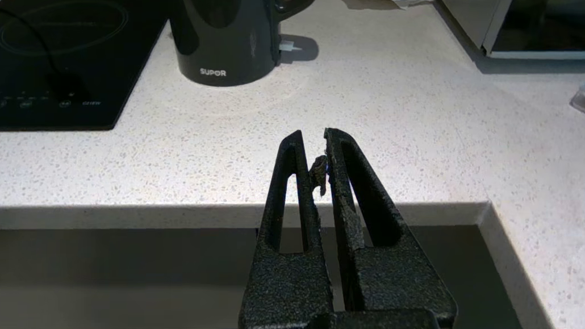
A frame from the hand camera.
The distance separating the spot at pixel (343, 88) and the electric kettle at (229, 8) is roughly 17.1cm.
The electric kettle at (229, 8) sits 39.8cm from the camera.
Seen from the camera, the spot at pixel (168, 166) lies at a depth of 37.3cm.
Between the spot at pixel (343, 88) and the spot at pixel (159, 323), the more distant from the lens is the spot at pixel (159, 323).
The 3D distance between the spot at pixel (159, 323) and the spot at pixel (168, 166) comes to 37.4cm.
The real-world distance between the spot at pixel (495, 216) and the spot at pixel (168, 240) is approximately 34.4cm.
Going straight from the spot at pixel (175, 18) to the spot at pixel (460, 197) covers 36.5cm.
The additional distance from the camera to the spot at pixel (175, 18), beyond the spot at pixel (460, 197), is 7.2cm.
